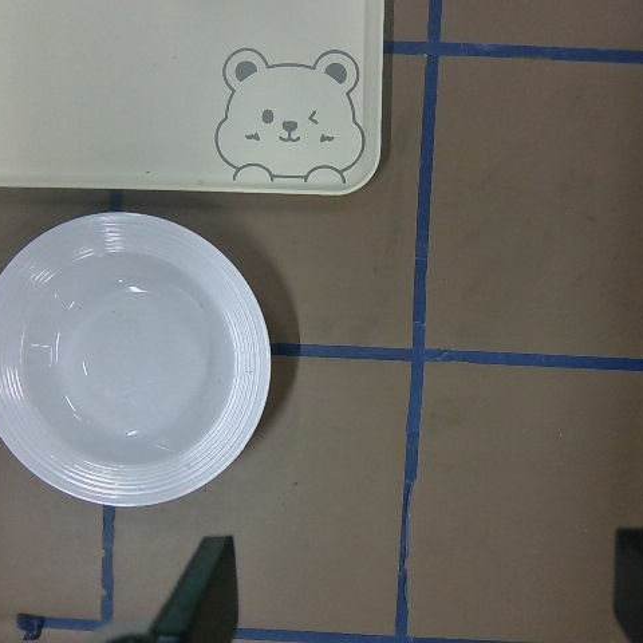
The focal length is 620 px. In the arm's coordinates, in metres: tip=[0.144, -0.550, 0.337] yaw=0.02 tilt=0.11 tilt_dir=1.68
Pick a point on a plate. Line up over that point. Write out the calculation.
Plate: pixel (123, 354)
Where the gripper would land: (396, 391)
Error right in the image ≈ -0.216 m
Error up in the image ≈ 0.035 m
Image right, in the arm's axes = (cos(yaw), sin(yaw)) = (cos(0.02), sin(0.02)) = (1.000, 0.020)
Image up, in the arm's axes = (-sin(yaw), cos(yaw)) = (-0.020, 1.000)
Move = error right * image right + error up * image up = -0.216 * (1.000, 0.020) + 0.035 * (-0.020, 1.000) = (-0.217, 0.031) m
Goal = tip + move = (0.144, -0.550) + (-0.217, 0.031) = (-0.073, -0.519) m
Length of the move = sqrt((-0.217)^2 + 0.031^2) = 0.219 m
Lined up already (within 0.02 m)? 0.219 >= 0.02, so no
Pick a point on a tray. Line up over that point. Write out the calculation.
Tray: pixel (138, 94)
Where the gripper would land: (396, 391)
Error right in the image ≈ -0.196 m
Error up in the image ≈ 0.238 m
Image right, in the arm's axes = (cos(yaw), sin(yaw)) = (cos(0.02), sin(0.02)) = (1.000, 0.020)
Image up, in the arm's axes = (-sin(yaw), cos(yaw)) = (-0.020, 1.000)
Move = error right * image right + error up * image up = -0.196 * (1.000, 0.020) + 0.238 * (-0.020, 1.000) = (-0.201, 0.234) m
Goal = tip + move = (0.144, -0.550) + (-0.201, 0.234) = (-0.057, -0.316) m
Length of the move = sqrt((-0.201)^2 + 0.234^2) = 0.308 m
Lined up already (within 0.02 m)? 0.308 >= 0.02, so no
